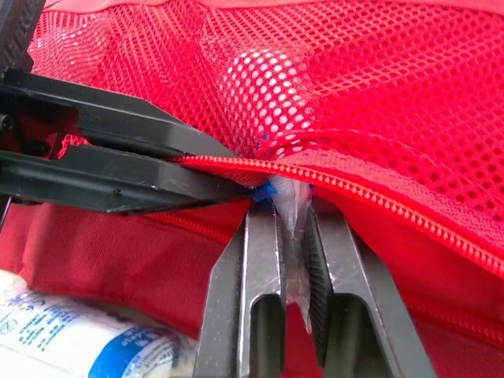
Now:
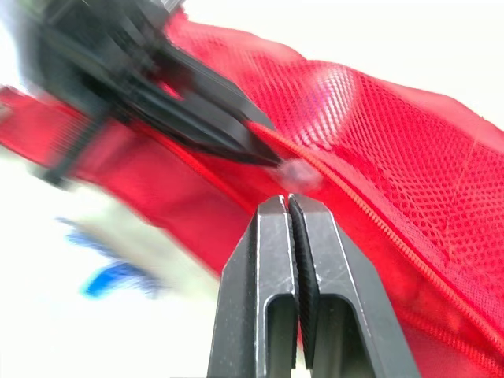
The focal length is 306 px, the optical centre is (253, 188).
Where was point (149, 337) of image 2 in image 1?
out of view
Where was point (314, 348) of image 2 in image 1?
on the gripper
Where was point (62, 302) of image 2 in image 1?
out of view
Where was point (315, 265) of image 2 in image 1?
on the gripper
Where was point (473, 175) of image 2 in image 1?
out of view
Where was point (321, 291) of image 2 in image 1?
on the gripper
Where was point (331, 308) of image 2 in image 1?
on the gripper
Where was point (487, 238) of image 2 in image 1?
out of view
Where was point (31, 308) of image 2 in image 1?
out of view
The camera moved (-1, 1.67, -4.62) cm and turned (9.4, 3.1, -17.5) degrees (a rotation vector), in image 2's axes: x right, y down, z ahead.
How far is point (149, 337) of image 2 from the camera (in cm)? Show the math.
Same point in image 1: out of view, so can't triangulate
Depth ≈ 13.2 cm
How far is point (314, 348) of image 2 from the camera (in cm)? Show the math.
Same point in image 1: it moves with the camera, so can't triangulate
Depth ≈ 6.3 cm
